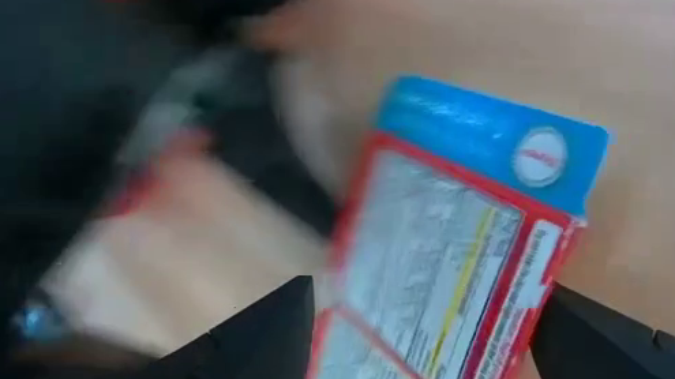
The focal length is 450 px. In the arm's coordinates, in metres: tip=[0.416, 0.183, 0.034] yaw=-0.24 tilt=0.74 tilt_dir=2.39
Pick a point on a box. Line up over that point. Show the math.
Box: pixel (450, 281)
Going straight down, the gripper lands at: (439, 300)
Offset right in the image ~ 0.003 m
Offset up in the image ~ 0.005 m
Image right, in the arm's axes = (cos(yaw), sin(yaw)) = (cos(-0.24), sin(-0.24)) = (0.971, -0.238)
Image up, in the arm's axes = (-sin(yaw), cos(yaw)) = (0.238, 0.971)
Move = offset right * image right + offset up * image up = 0.003 * (0.971, -0.238) + 0.005 * (0.238, 0.971) = (0.004, 0.004) m
New position = tip + move = (0.416, 0.183) + (0.004, 0.004) = (0.420, 0.187) m
Distance to move = sqrt(0.004**2 + 0.004**2) = 0.006 m
Already lined up (within 0.02 m)? 0.006 < 0.02, so yes
